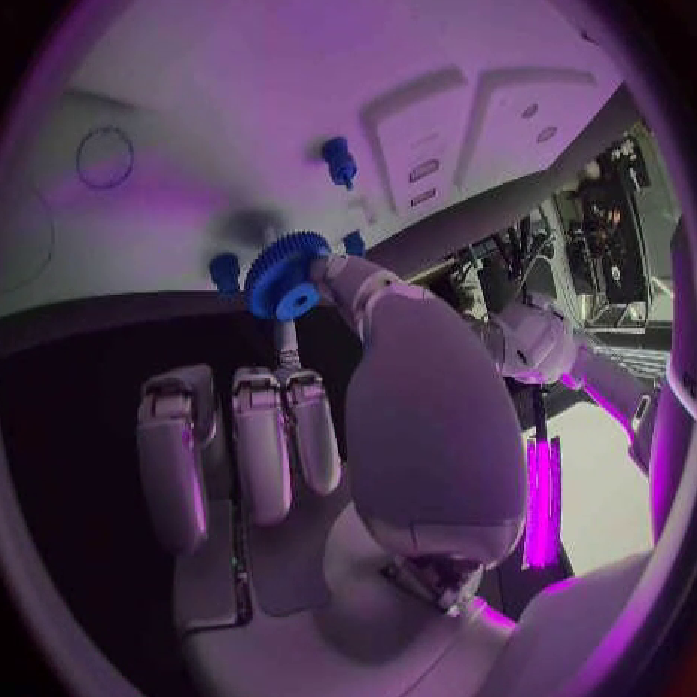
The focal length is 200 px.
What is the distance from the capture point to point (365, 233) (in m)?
0.195

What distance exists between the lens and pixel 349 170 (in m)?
0.083

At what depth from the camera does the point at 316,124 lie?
6.6 cm

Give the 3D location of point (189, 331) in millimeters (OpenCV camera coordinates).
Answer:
(-177, -15, 182)

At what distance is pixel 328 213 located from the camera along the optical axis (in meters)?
0.138

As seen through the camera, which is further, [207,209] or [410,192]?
[410,192]

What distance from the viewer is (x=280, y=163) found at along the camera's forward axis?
7.8 cm

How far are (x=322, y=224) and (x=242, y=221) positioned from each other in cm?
6.6

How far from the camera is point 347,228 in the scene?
17.2cm

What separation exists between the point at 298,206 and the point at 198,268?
0.262ft

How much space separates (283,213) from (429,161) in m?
0.101

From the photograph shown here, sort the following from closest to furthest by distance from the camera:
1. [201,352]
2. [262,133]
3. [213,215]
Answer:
[262,133]
[213,215]
[201,352]

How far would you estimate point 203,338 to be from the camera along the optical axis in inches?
7.81

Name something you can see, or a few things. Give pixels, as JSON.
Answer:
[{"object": "gear", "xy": [288, 276]}]

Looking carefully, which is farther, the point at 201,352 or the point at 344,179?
the point at 201,352

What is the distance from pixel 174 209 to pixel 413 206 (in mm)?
180

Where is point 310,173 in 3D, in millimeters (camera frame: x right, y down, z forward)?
(-20, -77, 93)

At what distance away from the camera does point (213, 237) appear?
99 millimetres
